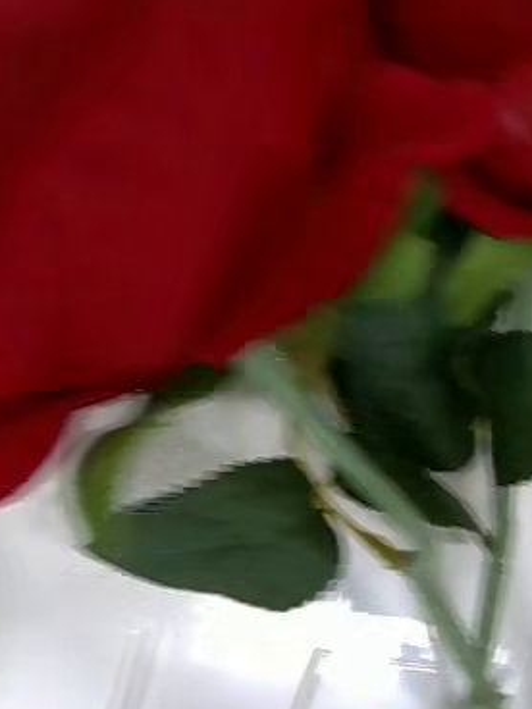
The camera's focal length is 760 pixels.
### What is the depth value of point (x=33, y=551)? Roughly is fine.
18 cm

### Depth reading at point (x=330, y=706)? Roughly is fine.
21 cm

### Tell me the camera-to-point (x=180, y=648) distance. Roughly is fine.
20 cm

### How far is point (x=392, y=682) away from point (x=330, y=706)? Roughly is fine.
2 cm

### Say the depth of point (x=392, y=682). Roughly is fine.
22 cm

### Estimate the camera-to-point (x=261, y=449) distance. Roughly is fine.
19 cm

